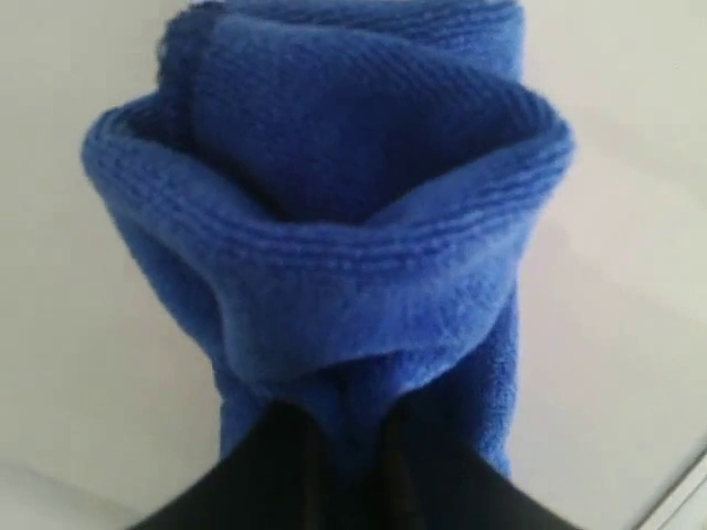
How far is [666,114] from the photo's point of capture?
10.8cm

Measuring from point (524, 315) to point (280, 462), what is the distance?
74mm

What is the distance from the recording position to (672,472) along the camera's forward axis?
0.141 metres

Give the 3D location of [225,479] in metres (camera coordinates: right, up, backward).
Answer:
(-0.015, -0.028, -0.066)

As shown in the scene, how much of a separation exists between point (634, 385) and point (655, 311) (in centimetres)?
2.0

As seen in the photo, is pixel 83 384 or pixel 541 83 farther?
pixel 83 384

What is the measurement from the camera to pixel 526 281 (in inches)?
4.79

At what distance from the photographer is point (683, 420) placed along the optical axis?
0.135 metres

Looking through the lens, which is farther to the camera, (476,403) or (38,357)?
(38,357)

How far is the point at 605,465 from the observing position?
14.0cm

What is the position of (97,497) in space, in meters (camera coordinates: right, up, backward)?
(-0.067, -0.066, -0.144)

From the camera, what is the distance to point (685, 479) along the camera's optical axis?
14.1 cm

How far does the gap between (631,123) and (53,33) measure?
11.2 centimetres

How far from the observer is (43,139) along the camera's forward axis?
0.109m

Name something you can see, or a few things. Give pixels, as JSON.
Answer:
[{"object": "blue cloth", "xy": [344, 221]}]

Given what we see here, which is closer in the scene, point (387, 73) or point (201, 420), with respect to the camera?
point (387, 73)

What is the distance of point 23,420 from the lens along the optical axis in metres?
0.134

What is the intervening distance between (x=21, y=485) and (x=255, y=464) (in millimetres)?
108
